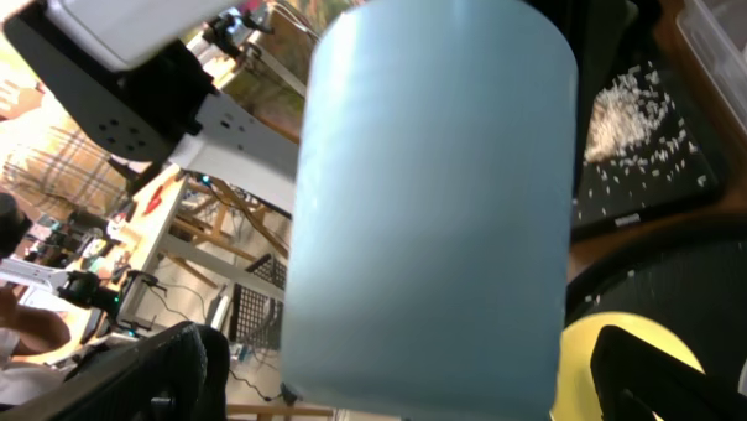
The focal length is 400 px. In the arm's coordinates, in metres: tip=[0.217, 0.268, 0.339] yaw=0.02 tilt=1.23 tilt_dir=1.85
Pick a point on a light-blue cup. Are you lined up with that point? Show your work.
Light-blue cup: at (427, 284)
Going straight down, the gripper lands at: (391, 344)
Offset right in the picture: about 0.024 m
Offset up in the picture: about -0.001 m
Picture right, in the arm's axes = (cos(yaw), sin(yaw)) = (cos(0.02), sin(0.02)) = (1.000, 0.020)
Picture up, in the arm's axes = (-sin(yaw), cos(yaw)) = (-0.020, 1.000)
Move = offset right * picture right + offset up * picture up = 0.024 * (1.000, 0.020) + (-0.001) * (-0.020, 1.000) = (0.024, -0.001) m
Goal = tip + move = (0.217, 0.268) + (0.024, -0.001) = (0.241, 0.267) m
Distance to move = sqrt(0.024^2 + (-0.001)^2) = 0.024 m
Lined up (within 0.02 m)? 0.024 >= 0.02, so no
